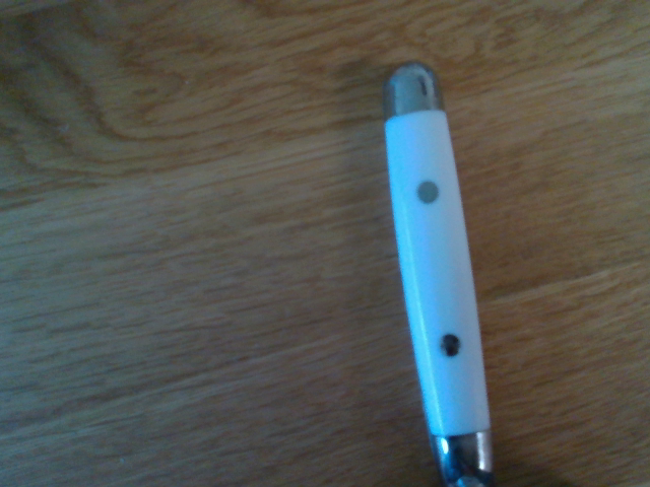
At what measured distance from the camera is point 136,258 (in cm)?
15.4

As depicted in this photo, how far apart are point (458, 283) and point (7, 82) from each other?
0.416 ft

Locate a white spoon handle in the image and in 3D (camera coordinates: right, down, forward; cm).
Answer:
(436, 294), at (2.4, 1.3, 13.7)

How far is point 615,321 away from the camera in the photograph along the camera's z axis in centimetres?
14.8

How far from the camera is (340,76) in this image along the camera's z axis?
16.0cm

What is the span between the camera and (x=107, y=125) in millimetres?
160

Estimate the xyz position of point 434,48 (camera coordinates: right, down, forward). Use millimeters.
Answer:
(28, -49, 160)

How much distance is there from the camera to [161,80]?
0.529ft

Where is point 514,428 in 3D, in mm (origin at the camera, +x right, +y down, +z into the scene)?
(44, 45, 146)

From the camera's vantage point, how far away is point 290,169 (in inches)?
6.16

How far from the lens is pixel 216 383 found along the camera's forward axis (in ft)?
0.49

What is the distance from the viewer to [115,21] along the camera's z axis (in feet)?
0.54

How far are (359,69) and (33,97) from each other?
0.09 m

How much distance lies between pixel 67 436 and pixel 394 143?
0.10 metres

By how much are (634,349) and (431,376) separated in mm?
51
